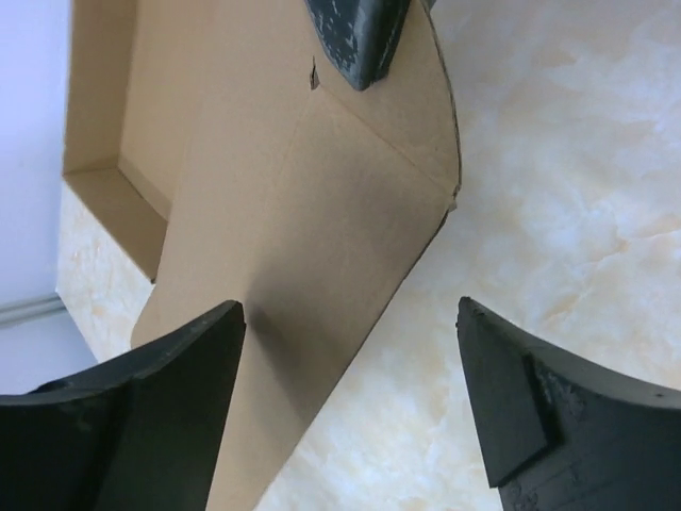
Query: Which way is the cardboard at pixel [303, 196], left or right of the gripper jaws?
Result: Left
Query: Forward distance along the tool axis, fingertips to the cardboard at pixel [303, 196]?
Result: Approximately 0.012 metres
